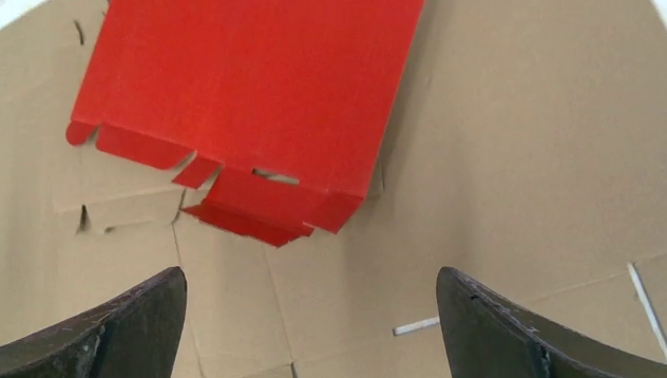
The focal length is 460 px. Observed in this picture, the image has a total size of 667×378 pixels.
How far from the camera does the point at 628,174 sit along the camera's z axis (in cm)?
22.6

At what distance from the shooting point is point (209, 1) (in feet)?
1.027

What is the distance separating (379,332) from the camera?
0.808 feet

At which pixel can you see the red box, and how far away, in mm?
[261,72], 293 mm

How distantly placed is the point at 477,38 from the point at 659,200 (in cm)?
12.3

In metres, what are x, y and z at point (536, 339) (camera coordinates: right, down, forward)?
(0.039, 0.029, 0.086)

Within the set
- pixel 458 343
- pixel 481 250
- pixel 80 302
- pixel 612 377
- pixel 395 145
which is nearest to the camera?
pixel 612 377

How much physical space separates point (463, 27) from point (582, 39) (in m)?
0.061

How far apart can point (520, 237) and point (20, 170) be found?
1.178 feet

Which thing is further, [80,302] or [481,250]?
[80,302]

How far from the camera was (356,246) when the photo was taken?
0.845 ft

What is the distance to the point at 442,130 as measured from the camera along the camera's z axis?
255 millimetres

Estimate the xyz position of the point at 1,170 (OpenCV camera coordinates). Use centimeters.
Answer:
(-26.3, -1.5, 35.3)

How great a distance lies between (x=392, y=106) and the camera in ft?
0.871

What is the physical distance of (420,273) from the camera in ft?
0.805

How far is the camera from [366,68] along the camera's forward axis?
0.267m

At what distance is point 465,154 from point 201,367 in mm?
201

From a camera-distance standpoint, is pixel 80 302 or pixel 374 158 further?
pixel 80 302
